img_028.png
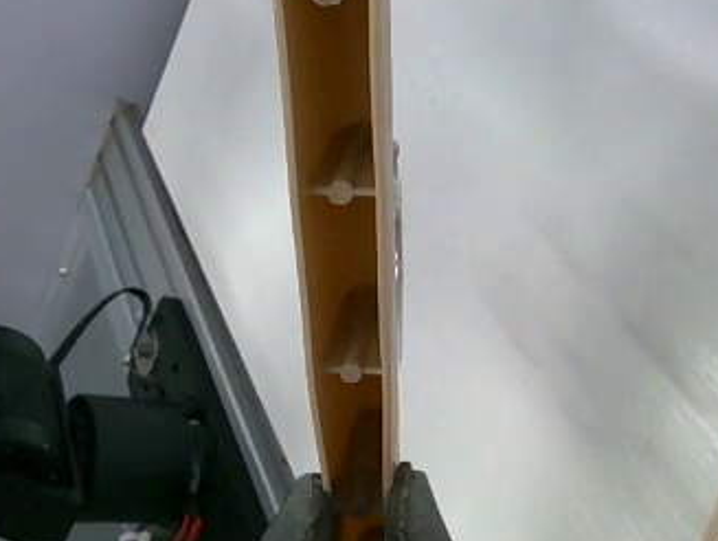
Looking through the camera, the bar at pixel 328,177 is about 11.1cm away.
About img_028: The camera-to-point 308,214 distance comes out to 11.2cm.
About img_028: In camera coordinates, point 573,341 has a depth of 25.7cm.
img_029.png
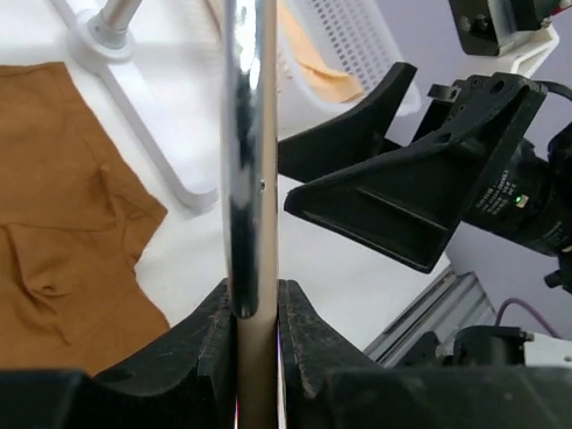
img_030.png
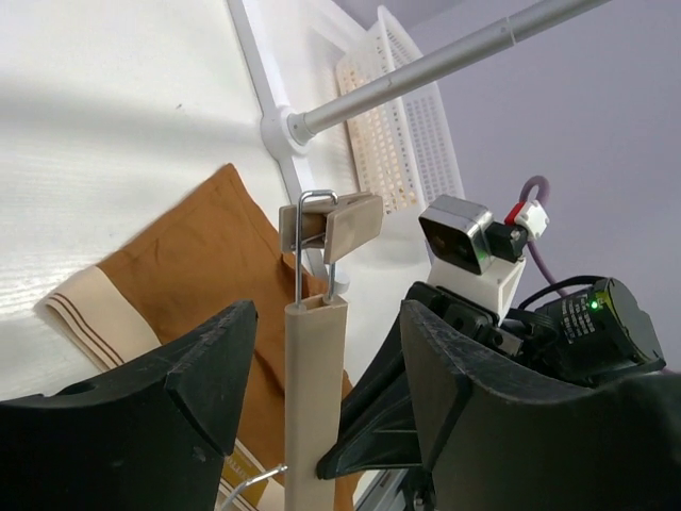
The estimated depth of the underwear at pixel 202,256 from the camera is 33.4cm.
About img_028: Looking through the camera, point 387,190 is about 10.8cm away.
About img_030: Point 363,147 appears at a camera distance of 61.1cm.
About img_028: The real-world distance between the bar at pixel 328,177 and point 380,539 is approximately 4.5cm.
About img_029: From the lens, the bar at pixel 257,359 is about 11.2cm away.
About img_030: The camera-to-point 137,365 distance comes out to 8.8cm.
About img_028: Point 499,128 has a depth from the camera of 30.2cm.
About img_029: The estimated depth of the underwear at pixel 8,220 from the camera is 33.0cm.
